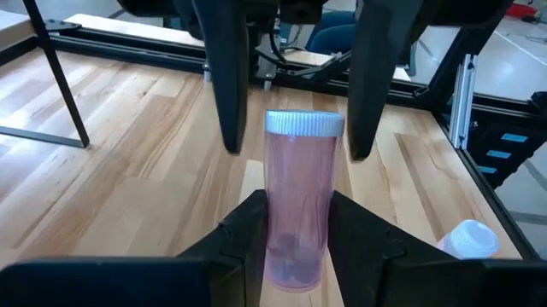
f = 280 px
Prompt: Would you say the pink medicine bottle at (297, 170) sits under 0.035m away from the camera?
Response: No

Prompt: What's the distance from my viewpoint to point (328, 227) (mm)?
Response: ~96mm

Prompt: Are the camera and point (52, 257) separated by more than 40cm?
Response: No

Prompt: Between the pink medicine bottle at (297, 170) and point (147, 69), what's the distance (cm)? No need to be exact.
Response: ~50cm

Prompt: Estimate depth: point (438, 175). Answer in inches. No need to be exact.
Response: ~15in

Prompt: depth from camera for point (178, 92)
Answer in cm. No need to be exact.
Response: ~46cm

